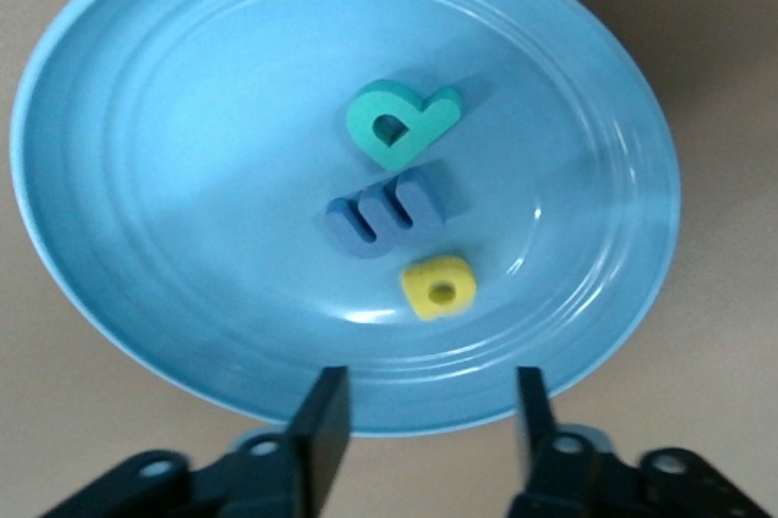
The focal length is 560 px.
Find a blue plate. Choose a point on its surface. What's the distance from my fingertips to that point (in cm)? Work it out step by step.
Where the fingertips would meet: pixel (431, 396), depth ≈ 16.4 cm
Blue plate: pixel (159, 108), depth ≈ 16.3 cm
Ahead = object depth − fingertip depth = 16.3 − 16.4 = -0.1 cm
Right of the fingertips ≈ -8.0 cm
Down from the fingertips ≈ -8.5 cm
Straight-line distance = √(ahead² + right² + down²) = √((-0.1)² + (-8.0)² + (-8.5)²) = 11.7 cm
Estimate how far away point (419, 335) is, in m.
0.22
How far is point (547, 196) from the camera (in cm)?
18.6
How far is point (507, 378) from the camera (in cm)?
22.3
